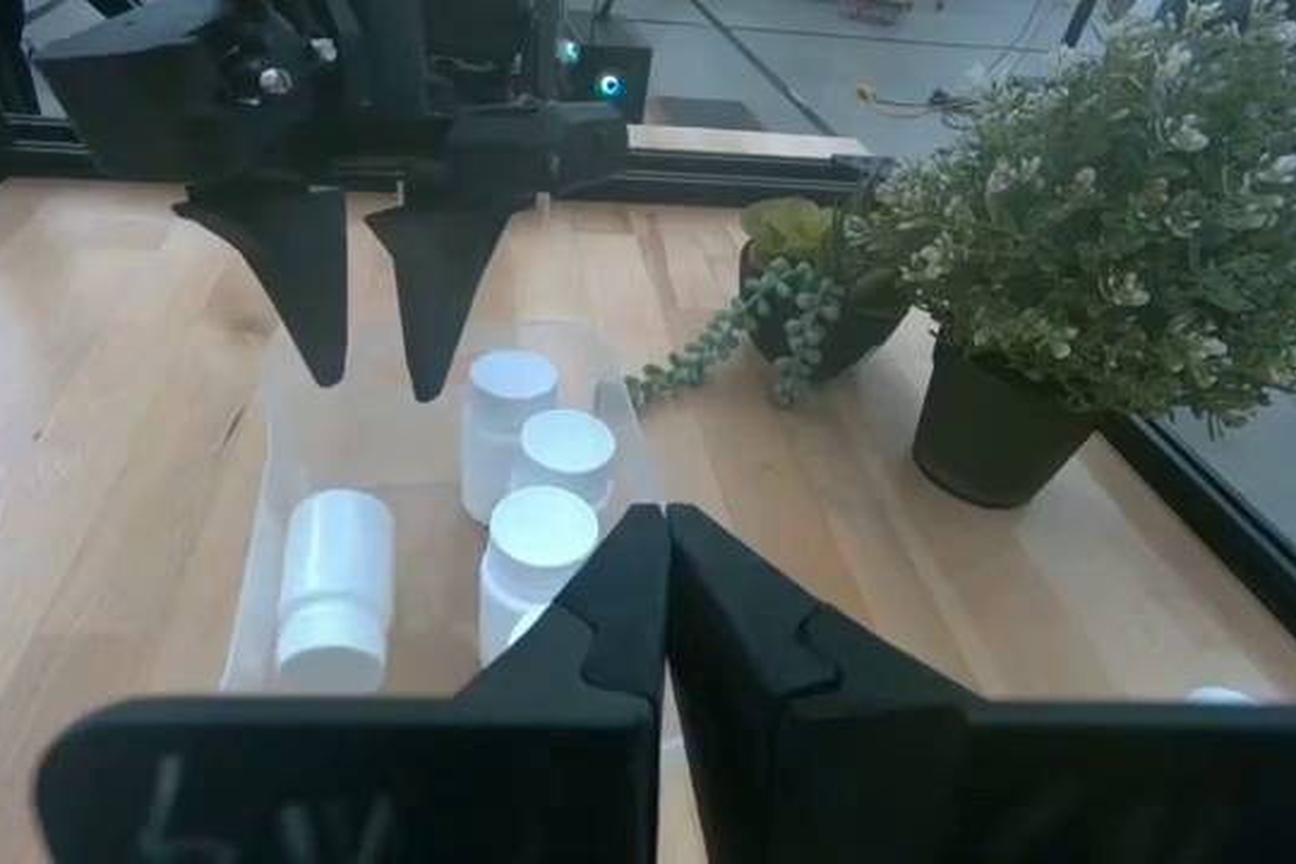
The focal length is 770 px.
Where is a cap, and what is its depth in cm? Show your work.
Pixel: (330, 634)
Edges: (277, 648), (385, 648)
Size in the image = 385 − 277 = 108 px
Actual size ≈ 3.4 cm
Depth = focal length × actual size ÷ size in the image = 770 × 3.4 ÷ 108 = 24.2 cm
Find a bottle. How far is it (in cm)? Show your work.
Pixel: (339, 543)
Edges: (282, 589), (393, 595)
Size in the image = √((393 − 282)² + (595 − 589)²) = 111 px
Actual size ≈ 3.7 cm
Depth = focal length × actual size ÷ size in the image = 770 × 3.7 ÷ 111 = 25.7 cm
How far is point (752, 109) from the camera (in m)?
3.28
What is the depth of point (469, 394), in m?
0.31
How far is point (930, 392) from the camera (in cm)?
39.3
